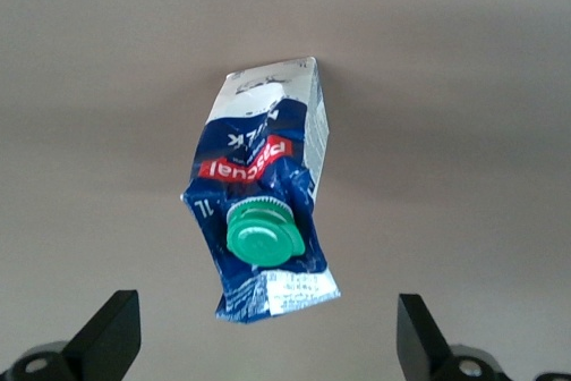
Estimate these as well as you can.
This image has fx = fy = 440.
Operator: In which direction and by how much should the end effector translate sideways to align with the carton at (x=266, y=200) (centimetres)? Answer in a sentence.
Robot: Measured left/right from the fingertips, the carton sits 0.4 centimetres to the left.
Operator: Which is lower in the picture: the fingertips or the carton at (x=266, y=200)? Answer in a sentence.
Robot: The fingertips are lower in the picture.
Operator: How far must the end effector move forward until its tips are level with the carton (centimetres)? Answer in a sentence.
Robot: The forward distance from the fingertips along the approach axis to the carton is 3.5 centimetres.
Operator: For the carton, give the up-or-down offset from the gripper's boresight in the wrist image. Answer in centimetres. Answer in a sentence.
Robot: Seen from the wrist camera, the carton sits off the gripper axis vertically, at 3.1 centimetres up.
